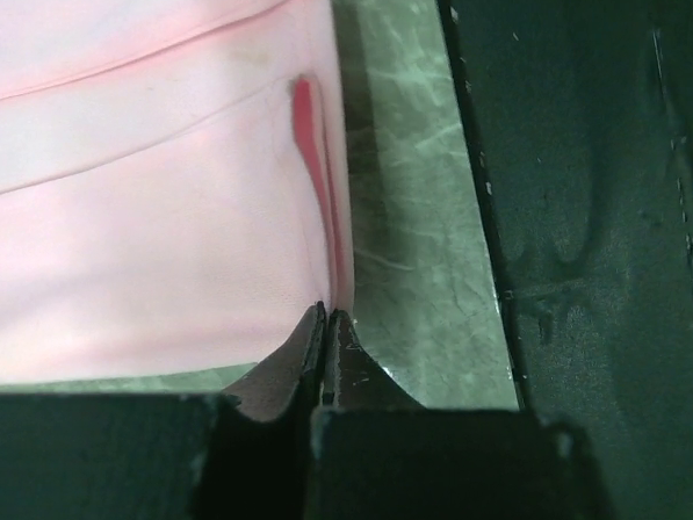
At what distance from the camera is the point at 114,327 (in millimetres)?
212

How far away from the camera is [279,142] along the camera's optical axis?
18.4 centimetres

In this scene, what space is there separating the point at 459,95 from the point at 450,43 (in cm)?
1.9

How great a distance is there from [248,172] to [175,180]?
1.33 inches

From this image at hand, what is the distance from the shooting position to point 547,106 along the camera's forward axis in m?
0.161

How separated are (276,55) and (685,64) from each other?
14.4 centimetres

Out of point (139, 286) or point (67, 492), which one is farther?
point (139, 286)

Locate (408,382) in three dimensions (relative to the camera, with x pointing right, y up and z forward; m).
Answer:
(0.025, -0.050, 0.185)

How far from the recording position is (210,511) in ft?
0.120

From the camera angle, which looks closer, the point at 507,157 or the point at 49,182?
the point at 507,157

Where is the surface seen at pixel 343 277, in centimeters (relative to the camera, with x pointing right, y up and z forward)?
(-0.1, -0.7, 18.0)

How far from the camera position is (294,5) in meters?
0.176

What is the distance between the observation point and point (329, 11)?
17.3 cm

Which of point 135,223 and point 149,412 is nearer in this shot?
point 149,412

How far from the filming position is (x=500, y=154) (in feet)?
0.547

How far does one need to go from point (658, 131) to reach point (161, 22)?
194 millimetres

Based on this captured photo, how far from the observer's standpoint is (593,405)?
169mm

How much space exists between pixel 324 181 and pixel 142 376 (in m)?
0.127

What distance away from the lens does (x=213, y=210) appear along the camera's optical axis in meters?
0.194

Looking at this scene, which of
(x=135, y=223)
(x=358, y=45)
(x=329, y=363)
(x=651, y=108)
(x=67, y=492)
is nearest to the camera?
(x=67, y=492)

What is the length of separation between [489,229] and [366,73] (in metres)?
0.076

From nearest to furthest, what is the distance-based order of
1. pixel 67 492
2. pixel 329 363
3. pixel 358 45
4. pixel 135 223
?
1. pixel 67 492
2. pixel 329 363
3. pixel 358 45
4. pixel 135 223

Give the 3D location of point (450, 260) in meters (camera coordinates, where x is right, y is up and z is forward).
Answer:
(0.041, 0.000, 0.176)
